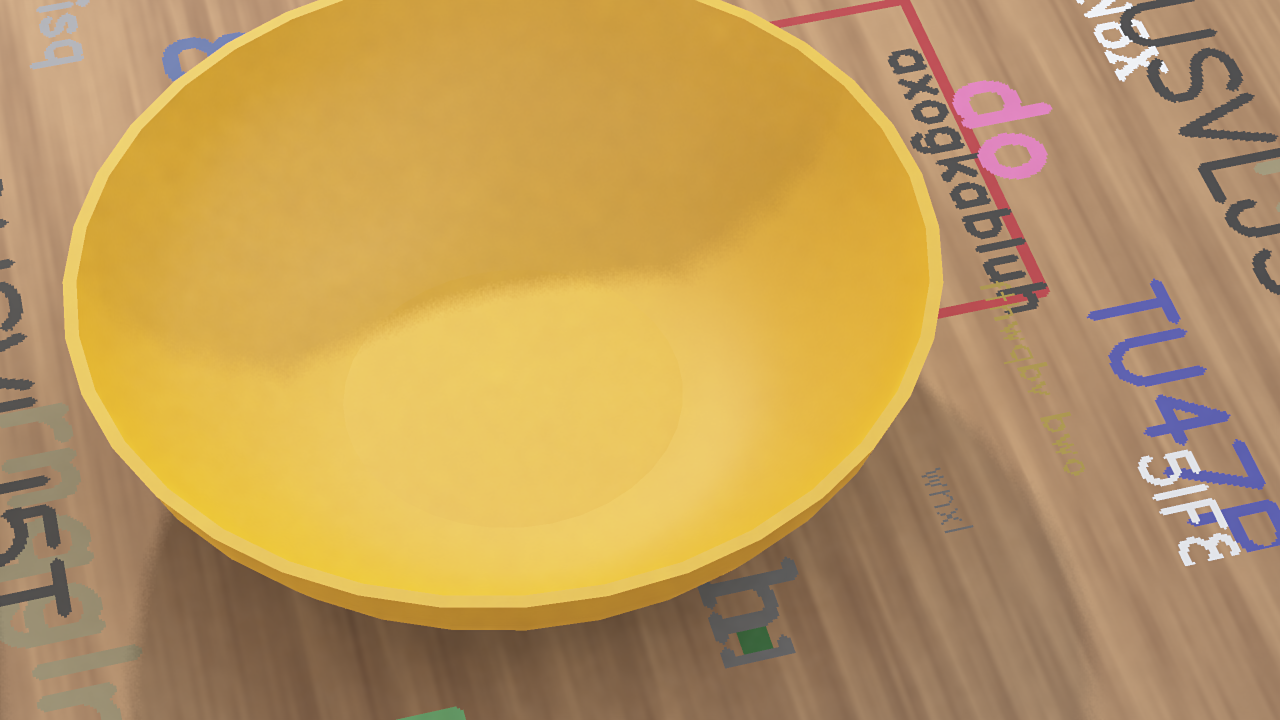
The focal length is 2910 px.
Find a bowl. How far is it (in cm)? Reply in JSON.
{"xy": [502, 300], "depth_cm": 69.7}
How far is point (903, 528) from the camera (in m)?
0.655
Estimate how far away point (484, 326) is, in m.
0.692
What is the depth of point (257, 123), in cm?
69.5
